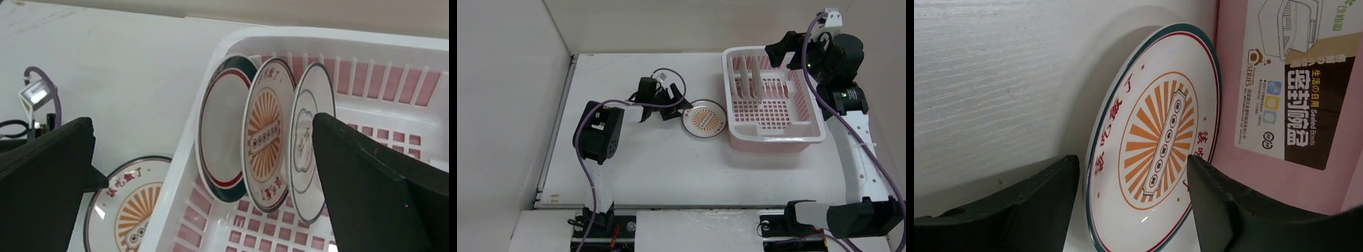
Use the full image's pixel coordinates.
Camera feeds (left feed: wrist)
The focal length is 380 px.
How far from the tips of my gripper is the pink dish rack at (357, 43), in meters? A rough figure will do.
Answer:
0.34m
